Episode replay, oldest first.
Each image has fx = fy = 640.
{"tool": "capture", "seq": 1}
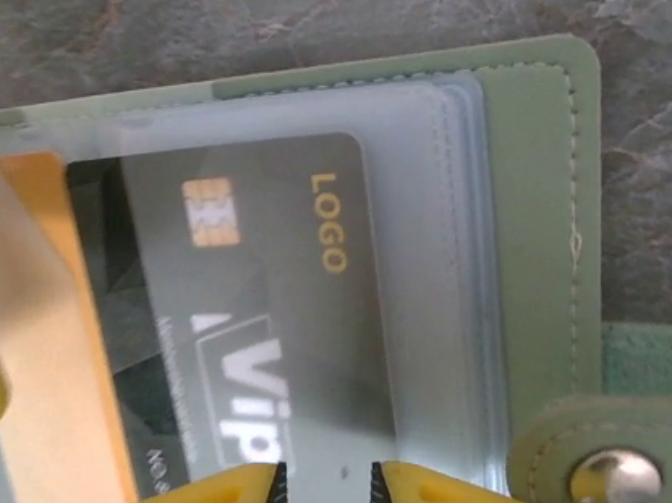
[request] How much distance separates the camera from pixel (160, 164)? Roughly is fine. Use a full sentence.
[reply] The z-distance from the camera to pixel (160, 164) is 104 millimetres.
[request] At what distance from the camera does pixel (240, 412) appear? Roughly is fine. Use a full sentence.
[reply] The distance between the lens and pixel (240, 412) is 113 millimetres.
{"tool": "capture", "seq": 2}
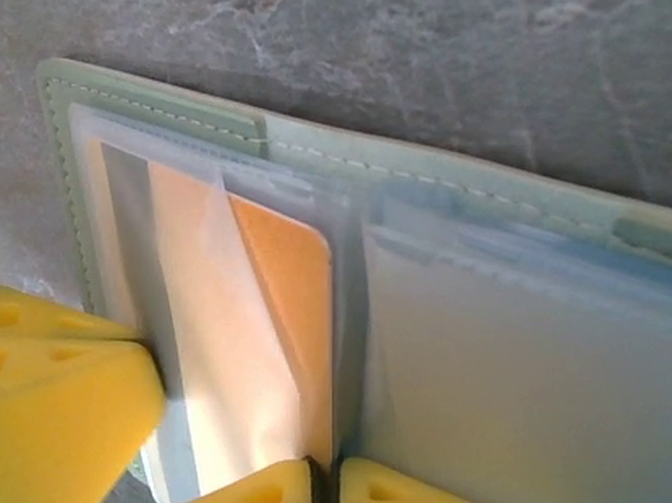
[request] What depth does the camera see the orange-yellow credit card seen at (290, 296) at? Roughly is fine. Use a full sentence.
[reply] The range from the camera to the orange-yellow credit card seen at (290, 296) is 92 millimetres.
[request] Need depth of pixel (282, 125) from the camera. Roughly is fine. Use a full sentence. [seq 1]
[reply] The range from the camera to pixel (282, 125) is 96 millimetres.
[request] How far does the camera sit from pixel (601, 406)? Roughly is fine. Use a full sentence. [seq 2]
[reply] The depth of pixel (601, 406) is 67 millimetres.
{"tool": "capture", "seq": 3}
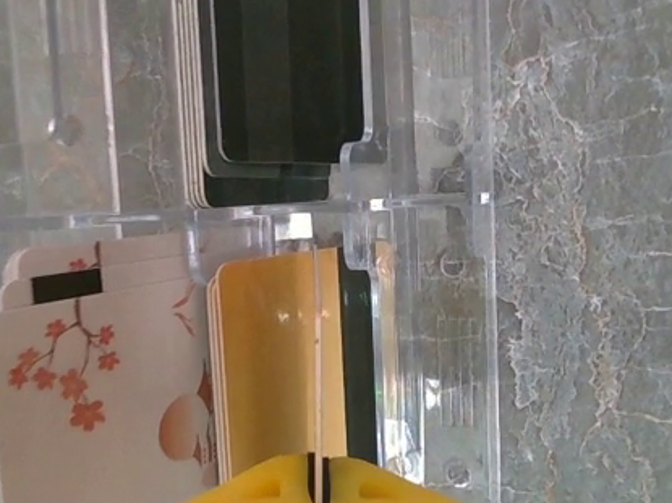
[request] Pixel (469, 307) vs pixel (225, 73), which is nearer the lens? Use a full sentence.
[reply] Comparing pixel (469, 307) with pixel (225, 73), the nearer to the camera is pixel (225, 73).
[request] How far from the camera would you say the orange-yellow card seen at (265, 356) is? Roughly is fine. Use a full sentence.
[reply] The distance between the lens and the orange-yellow card seen at (265, 356) is 130 millimetres.
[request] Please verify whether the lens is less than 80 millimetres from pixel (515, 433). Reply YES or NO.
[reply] NO
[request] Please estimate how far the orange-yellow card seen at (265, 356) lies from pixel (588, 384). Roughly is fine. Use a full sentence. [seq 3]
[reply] The distance from the orange-yellow card seen at (265, 356) to pixel (588, 384) is 97 millimetres.
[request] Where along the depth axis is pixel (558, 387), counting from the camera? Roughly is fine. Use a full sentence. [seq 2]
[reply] Measured from the camera, pixel (558, 387) is 70 millimetres away.
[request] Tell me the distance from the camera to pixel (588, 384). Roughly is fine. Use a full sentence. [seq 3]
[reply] The camera's distance to pixel (588, 384) comes out to 175 millimetres.
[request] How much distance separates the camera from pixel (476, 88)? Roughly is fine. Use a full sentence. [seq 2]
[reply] From where the picture was taken, pixel (476, 88) is about 64 millimetres away.
